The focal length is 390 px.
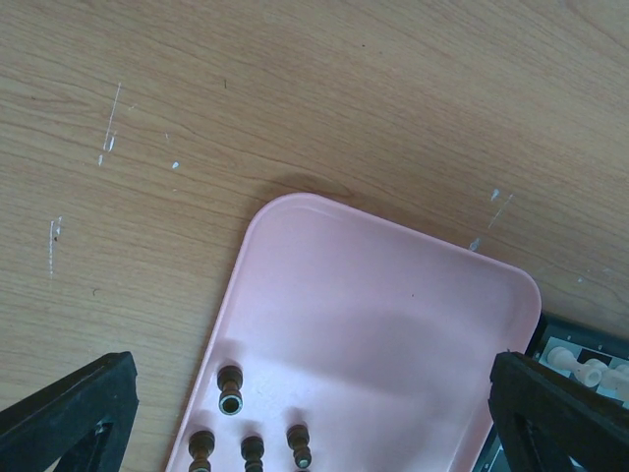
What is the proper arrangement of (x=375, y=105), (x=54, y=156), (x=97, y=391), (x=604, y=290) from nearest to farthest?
(x=97, y=391) < (x=54, y=156) < (x=375, y=105) < (x=604, y=290)

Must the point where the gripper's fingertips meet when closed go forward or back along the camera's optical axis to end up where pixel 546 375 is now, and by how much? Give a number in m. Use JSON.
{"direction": "back", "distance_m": 0.019}

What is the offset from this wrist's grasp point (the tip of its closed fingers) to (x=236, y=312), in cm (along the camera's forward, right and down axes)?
(14.8, -4.8, 1.3)

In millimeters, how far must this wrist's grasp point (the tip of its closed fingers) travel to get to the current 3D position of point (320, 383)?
183

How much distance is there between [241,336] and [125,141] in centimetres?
13.6

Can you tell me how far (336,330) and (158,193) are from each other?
143mm

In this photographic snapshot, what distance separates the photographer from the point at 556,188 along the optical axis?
27.7 centimetres

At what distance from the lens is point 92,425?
0.257 ft

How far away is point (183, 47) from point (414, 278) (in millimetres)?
202

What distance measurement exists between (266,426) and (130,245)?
0.496 feet

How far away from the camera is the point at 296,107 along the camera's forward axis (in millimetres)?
230

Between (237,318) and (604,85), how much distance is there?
0.301 meters

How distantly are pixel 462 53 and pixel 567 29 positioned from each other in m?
0.079

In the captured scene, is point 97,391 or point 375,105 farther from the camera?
point 375,105

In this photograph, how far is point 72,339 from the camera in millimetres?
229

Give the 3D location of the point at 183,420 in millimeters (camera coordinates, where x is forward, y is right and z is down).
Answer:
(242, -81, 116)

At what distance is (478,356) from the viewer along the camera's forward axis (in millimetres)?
288

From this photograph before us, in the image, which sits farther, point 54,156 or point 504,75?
point 504,75

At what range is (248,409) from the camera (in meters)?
0.258

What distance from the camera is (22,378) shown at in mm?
227

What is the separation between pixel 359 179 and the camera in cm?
24.6

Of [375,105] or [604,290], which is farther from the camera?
[604,290]

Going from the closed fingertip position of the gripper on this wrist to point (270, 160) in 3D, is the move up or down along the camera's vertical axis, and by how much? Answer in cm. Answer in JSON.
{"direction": "up", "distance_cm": 8.1}

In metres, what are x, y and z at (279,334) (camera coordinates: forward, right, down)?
(0.252, -0.020, 0.063)

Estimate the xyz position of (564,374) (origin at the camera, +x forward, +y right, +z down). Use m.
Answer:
(0.290, 0.194, 0.104)

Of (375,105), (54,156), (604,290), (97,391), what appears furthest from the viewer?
(604,290)

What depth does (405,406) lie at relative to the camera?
0.929ft
